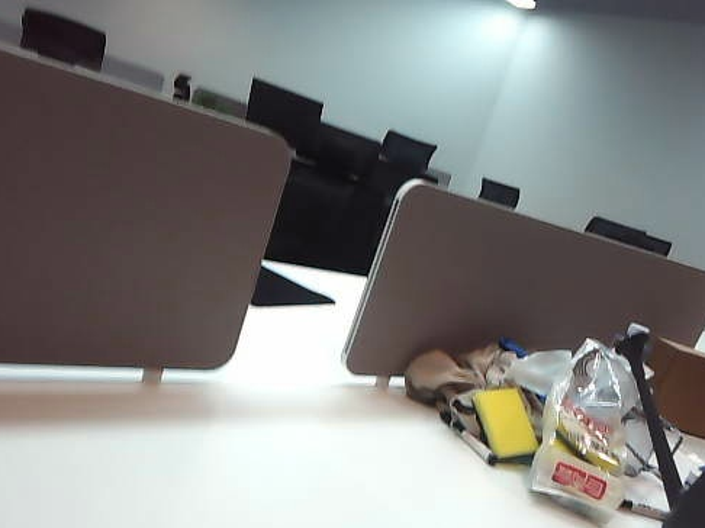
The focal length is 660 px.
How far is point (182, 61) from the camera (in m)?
3.71
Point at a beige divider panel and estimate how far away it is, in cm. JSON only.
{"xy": [77, 218], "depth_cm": 69.0}
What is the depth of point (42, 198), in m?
0.66
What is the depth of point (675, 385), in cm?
150.1
